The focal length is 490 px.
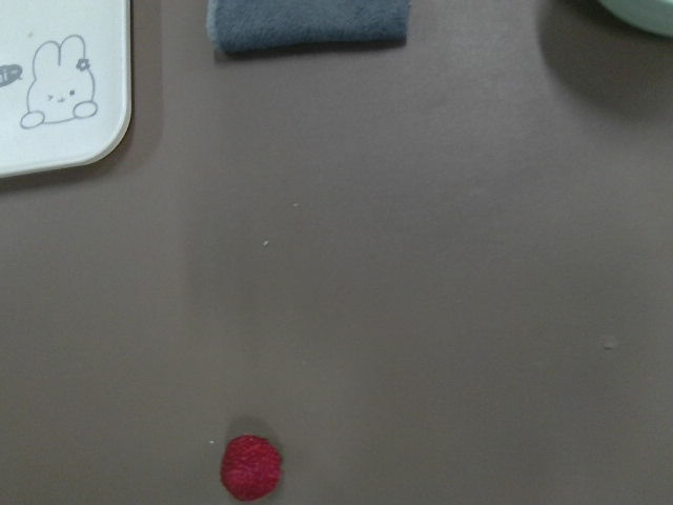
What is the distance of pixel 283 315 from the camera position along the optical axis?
279 millimetres

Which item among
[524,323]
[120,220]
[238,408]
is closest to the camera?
[524,323]

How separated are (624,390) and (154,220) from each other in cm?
27.8

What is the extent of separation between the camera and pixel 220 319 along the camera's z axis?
0.286 metres

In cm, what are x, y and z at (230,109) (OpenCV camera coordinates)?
(-6.7, -8.8, 30.4)

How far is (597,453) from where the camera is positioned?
23.7 cm

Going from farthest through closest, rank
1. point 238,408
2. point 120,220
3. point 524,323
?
1. point 120,220
2. point 238,408
3. point 524,323

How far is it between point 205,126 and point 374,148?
0.357 feet

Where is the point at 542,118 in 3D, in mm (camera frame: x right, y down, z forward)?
(111, -72, 265)

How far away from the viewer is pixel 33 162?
323 millimetres

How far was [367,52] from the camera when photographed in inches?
11.47

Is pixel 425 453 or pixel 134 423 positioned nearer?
pixel 425 453

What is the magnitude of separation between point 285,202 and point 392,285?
8.0 cm

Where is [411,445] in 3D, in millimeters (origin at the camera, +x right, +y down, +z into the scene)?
(39, 102, 255)

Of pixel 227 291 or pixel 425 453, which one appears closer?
pixel 425 453

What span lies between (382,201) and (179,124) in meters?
0.141

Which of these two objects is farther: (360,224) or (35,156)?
(35,156)

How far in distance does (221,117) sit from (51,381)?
196mm

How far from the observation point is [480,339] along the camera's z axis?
0.256 metres

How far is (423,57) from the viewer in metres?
0.284

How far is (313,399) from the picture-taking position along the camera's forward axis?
0.268 meters

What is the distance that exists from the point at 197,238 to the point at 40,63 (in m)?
0.177

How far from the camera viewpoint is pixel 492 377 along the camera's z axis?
252 millimetres
